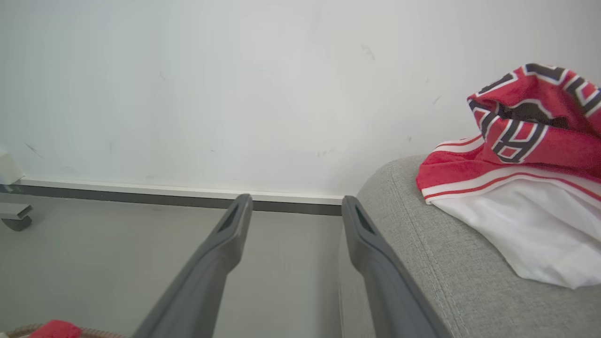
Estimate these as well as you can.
The surface at (445, 168) is at a depth of 236 mm.
Comparing the surface at (104, 15) and the surface at (399, 235), the more distant object is the surface at (104, 15).
The surface at (420, 256) has a depth from the camera of 196 mm.
The surface at (292, 135) has a depth from the camera of 546 mm.
The straight-line distance between the surface at (119, 268) and the surface at (395, 97) is 743 mm.
The range from the camera to the surface at (119, 268) is 527 mm.
